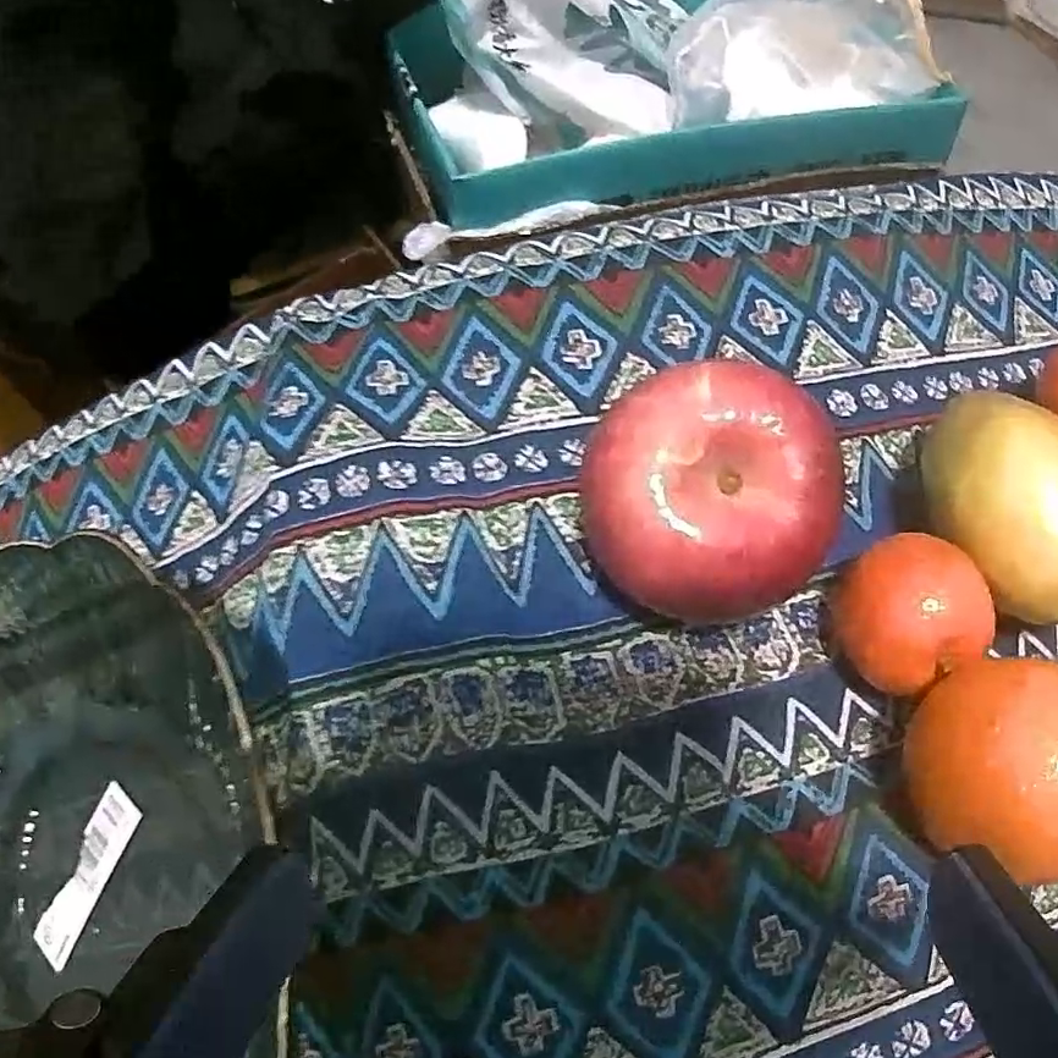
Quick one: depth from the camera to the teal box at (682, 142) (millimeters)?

345

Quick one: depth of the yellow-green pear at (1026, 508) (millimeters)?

182

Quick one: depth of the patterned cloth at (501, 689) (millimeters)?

204

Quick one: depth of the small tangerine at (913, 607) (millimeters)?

188

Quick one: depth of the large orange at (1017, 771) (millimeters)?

153

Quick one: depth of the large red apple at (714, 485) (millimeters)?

179

